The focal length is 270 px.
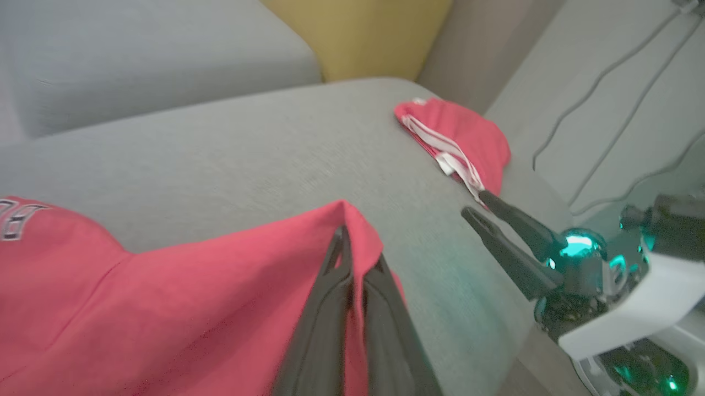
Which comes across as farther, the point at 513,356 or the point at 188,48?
the point at 188,48

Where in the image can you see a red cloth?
(457, 132)

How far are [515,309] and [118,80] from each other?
0.660 m

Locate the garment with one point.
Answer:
(164, 297)

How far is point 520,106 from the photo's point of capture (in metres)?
0.842

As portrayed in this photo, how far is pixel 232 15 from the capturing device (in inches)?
23.33

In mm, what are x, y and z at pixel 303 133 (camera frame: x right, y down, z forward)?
(-66, -104, 365)

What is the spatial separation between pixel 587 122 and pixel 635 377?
0.815 meters

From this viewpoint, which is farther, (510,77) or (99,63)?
(510,77)

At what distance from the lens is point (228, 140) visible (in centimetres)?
32.1

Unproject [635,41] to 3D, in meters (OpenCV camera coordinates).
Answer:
(0.689, -0.413, 0.605)

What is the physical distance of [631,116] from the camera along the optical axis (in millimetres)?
656

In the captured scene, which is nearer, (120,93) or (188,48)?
(120,93)

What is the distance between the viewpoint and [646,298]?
0.143m

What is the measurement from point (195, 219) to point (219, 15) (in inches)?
22.13

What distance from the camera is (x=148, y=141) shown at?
29.4cm

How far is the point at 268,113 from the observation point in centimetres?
38.1

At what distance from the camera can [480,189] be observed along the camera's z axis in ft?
1.226

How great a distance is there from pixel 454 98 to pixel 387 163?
58.6cm
